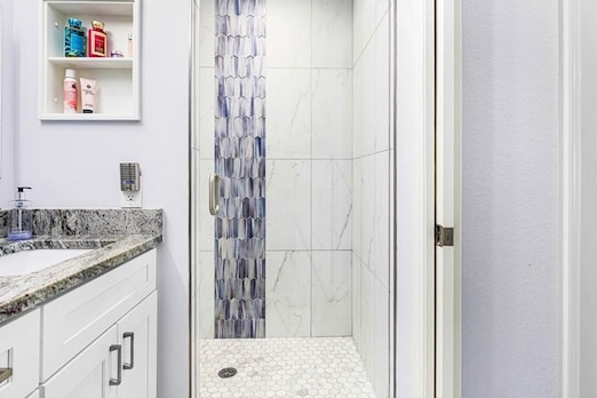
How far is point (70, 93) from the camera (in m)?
1.488
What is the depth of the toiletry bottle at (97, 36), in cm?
147.6
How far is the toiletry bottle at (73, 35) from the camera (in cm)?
147.1
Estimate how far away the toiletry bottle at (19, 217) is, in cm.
143.6
